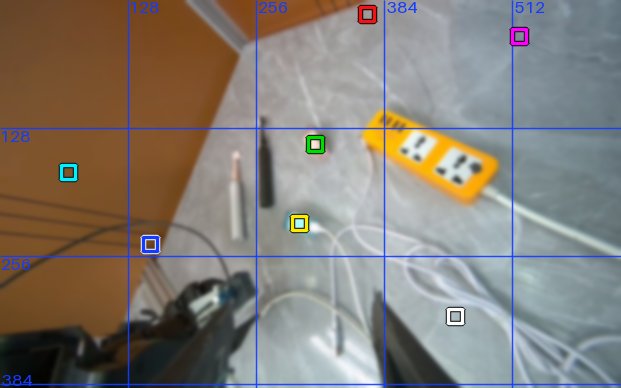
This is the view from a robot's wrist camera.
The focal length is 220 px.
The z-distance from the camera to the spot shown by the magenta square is 27 cm.
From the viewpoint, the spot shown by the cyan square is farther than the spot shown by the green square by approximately 16 cm.
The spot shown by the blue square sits 68 cm from the camera.
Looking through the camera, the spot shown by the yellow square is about 35 cm away.
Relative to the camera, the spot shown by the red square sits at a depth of 43 cm.
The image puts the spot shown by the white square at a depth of 23 cm.
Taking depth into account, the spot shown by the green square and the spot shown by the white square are 27 cm apart.
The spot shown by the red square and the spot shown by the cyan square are 75 cm apart.
